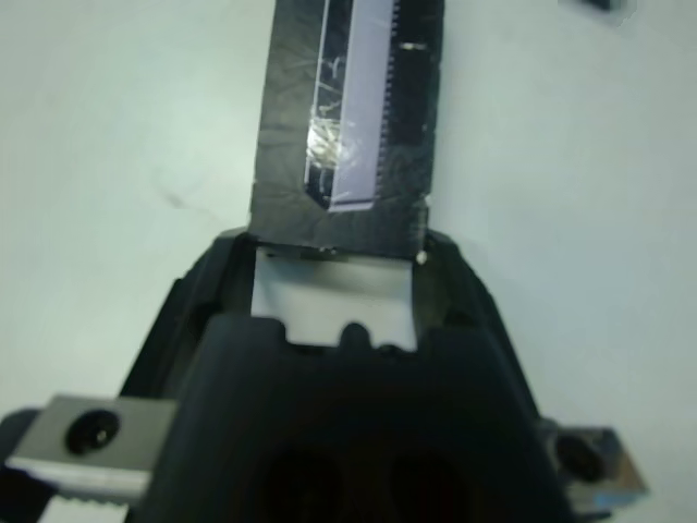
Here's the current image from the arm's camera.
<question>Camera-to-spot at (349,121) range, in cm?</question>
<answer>roughly 9.8cm</answer>
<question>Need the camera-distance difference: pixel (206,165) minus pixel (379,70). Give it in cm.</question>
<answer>roughly 2.6cm</answer>
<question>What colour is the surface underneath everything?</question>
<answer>White, slightly greenish</answer>
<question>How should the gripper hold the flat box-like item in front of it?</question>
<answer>Close the fingers gently on its two long sides so it isn't crushed.</answer>
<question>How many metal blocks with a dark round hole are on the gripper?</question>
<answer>Two</answer>
